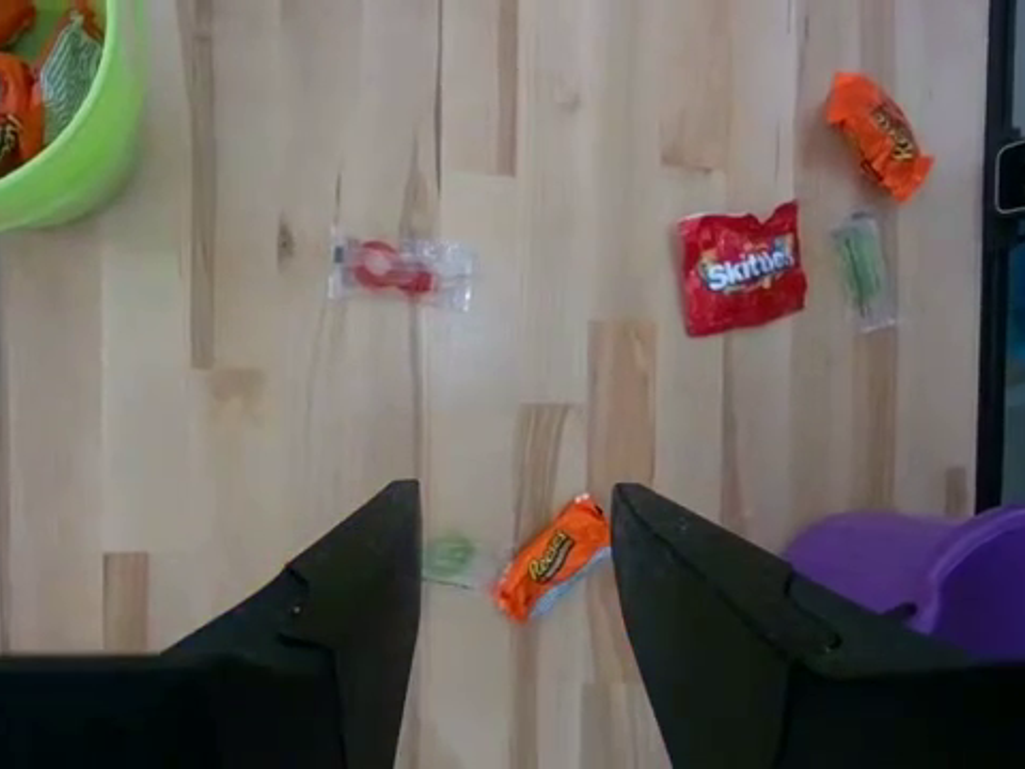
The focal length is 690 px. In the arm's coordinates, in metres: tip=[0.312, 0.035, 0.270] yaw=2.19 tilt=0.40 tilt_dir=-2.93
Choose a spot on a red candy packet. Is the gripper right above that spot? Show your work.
Red candy packet: at (737, 253)
Spot straight below the gripper: (395, 435)
Offset right in the picture ≈ 0.198 m
Offset up in the picture ≈ 0.104 m
Picture right, in the arm's axes = (cos(yaw), sin(yaw)) = (cos(2.19), sin(2.19)) = (-0.580, 0.814)
Picture up, in the arm's axes = (-sin(yaw), cos(yaw)) = (-0.814, -0.580)
Move = offset right × picture right + offset up × picture up = 0.198 × (-0.580, 0.814) + 0.104 × (-0.814, -0.580) = (-0.199, 0.101) m
New position = tip + move = (0.312, 0.035) + (-0.199, 0.101) = (0.113, 0.136) m
Length of the move = √((-0.199)² + 0.101²) = 0.223 m
Lined up (within 0.02 m)? 0.223 ≥ 0.02, so no
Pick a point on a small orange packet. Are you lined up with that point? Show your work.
Small orange packet: at (865, 114)
Spot straight below the gripper: (395, 435)
Offset right in the picture ≈ 0.280 m
Offset up in the picture ≈ 0.190 m
Picture right, in the arm's axes = (cos(yaw), sin(yaw)) = (cos(2.19), sin(2.19)) = (-0.580, 0.814)
Picture up, in the arm's axes = (-sin(yaw), cos(yaw)) = (-0.814, -0.580)
Move = offset right × picture right + offset up × picture up = 0.280 × (-0.580, 0.814) + 0.190 × (-0.814, -0.580) = (-0.317, 0.118) m
New position = tip + move = (0.312, 0.035) + (-0.317, 0.118) = (-0.005, 0.153) m
Length of the move = √((-0.317)² + 0.118²) = 0.338 m
Lined up (within 0.02 m)? 0.338 ≥ 0.02, so no
